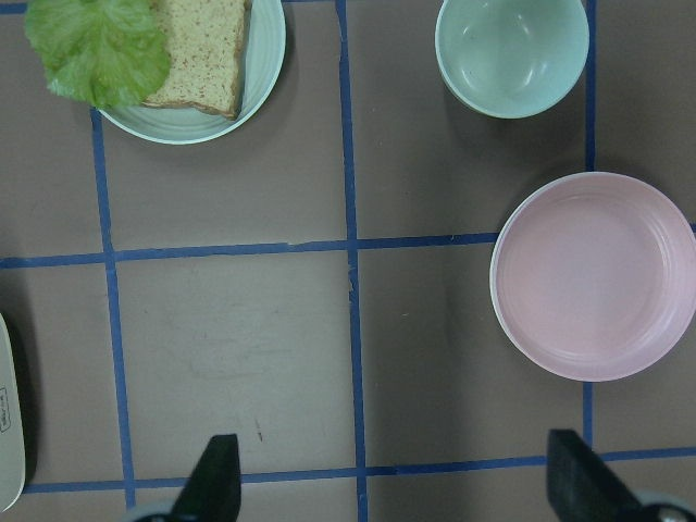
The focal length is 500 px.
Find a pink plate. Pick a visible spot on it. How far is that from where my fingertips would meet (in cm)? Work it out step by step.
Where the fingertips would meet: pixel (390, 443), depth ≈ 16.0 cm
Pink plate: pixel (593, 265), depth ≈ 50.6 cm
Forward = object depth − fingertip depth = 50.6 − 16.0 = 34.6 cm
Right of the fingertips ≈ 23.1 cm
Down from the fingertips ≈ -5.5 cm
Total distance = √(forward² + right² + down²) = √(34.6² + 23.1² + (-5.5)²) = 42.0 cm
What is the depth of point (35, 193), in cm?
49.1
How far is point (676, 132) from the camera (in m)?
0.504
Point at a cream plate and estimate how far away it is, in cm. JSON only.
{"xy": [163, 125], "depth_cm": 47.7}
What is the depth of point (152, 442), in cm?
51.8
